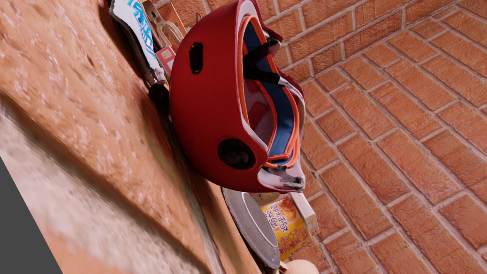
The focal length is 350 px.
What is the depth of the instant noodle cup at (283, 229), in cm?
77.4
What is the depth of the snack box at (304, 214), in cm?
79.4
